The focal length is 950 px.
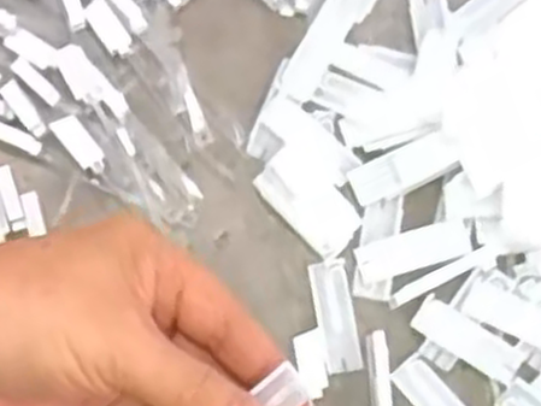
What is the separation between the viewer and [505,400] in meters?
0.353

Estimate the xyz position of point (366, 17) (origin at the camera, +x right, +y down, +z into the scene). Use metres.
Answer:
(0.039, -0.075, 0.395)

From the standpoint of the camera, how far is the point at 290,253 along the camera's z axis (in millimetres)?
368

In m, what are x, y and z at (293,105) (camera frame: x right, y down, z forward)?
(0.009, -0.038, 0.377)

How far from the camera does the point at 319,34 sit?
0.381 meters

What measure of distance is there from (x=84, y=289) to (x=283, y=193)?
0.111m

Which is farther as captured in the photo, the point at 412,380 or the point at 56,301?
the point at 412,380

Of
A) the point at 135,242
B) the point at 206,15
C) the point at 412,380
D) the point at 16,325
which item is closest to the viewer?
the point at 16,325

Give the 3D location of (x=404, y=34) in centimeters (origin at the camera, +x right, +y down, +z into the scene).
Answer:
(5.4, -6.8, 39.8)

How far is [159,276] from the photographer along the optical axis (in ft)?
0.977

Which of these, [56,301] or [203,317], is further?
[203,317]

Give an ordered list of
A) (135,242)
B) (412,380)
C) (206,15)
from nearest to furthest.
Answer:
(135,242) < (412,380) < (206,15)

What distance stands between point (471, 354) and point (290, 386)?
91mm

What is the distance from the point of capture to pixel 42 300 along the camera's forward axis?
0.887 ft

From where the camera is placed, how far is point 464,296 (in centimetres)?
36.1

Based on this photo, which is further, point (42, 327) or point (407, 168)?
point (407, 168)

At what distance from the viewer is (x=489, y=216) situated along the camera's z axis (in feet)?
1.181

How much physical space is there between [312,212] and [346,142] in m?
0.032

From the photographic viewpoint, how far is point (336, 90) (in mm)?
379

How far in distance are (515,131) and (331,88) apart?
2.82 inches

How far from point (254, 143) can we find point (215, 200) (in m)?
0.028

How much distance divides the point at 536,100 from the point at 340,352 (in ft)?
0.383

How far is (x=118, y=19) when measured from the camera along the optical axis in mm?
382
